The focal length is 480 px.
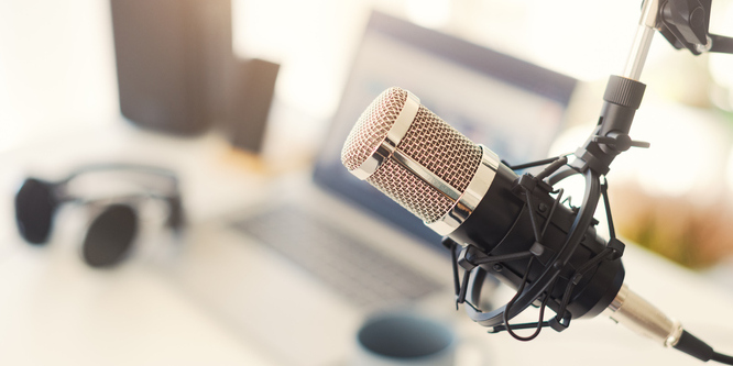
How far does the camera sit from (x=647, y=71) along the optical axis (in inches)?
31.8

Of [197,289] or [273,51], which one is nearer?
[197,289]

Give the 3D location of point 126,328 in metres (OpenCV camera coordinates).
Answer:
(-0.27, 0.17, 0.55)

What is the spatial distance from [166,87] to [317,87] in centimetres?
35

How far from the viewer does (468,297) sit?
0.99 feet

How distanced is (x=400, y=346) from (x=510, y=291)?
0.33m

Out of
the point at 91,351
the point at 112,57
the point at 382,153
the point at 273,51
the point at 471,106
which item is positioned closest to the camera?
the point at 382,153

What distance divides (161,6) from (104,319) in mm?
548

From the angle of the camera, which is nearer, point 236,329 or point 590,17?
point 236,329

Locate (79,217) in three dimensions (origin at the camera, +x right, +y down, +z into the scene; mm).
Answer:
(-443, 53, 744)

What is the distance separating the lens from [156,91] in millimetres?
924

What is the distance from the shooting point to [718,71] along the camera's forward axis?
0.82m

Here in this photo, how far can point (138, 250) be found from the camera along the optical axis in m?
0.67

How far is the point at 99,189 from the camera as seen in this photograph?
0.77m

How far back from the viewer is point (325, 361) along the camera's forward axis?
1.72 feet

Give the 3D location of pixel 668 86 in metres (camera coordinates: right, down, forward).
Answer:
(0.52, -0.17, 0.84)

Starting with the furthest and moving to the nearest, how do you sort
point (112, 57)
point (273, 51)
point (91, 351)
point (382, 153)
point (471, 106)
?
point (273, 51) > point (112, 57) > point (471, 106) > point (91, 351) > point (382, 153)

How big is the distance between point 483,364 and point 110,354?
412mm

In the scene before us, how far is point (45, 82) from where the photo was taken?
908mm

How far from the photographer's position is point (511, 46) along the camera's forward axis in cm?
92

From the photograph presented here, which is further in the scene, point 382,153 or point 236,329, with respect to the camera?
point 236,329

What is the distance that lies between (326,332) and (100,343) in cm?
25

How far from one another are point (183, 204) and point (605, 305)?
61 cm
